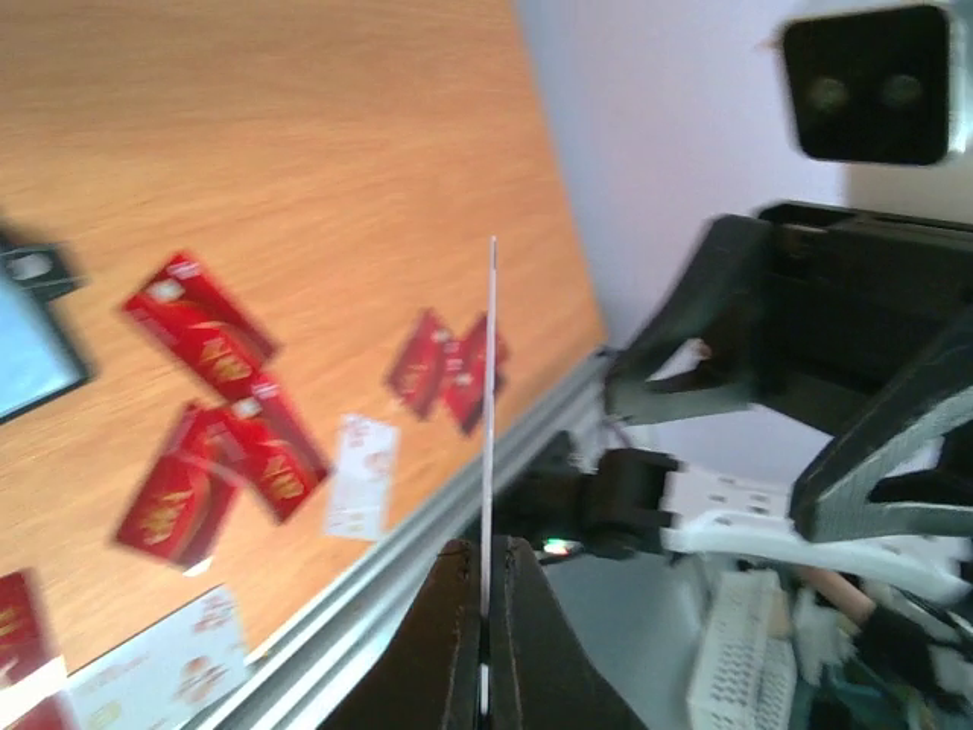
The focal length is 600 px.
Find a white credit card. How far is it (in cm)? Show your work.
Pixel: (370, 441)
Opposite edges: (352, 537), (372, 420)
Span in the image = sqrt((372 - 352)^2 + (537 - 420)^2) = 119 px
Physical span: about 8.4 cm
Distance from the camera = focal length * physical span / span in the image = 600 * 8.4 / 119 = 42.4 cm
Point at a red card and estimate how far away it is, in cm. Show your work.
Pixel: (180, 304)
Opposite edges: (152, 276), (253, 377)
Span in the image = sqrt((253 - 152)^2 + (377 - 276)^2) = 143 px
Physical span: about 8.1 cm
Distance from the camera = focal length * physical span / span in the image = 600 * 8.1 / 143 = 34.0 cm
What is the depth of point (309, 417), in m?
0.401
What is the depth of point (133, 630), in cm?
30.2
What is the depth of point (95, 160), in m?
0.312
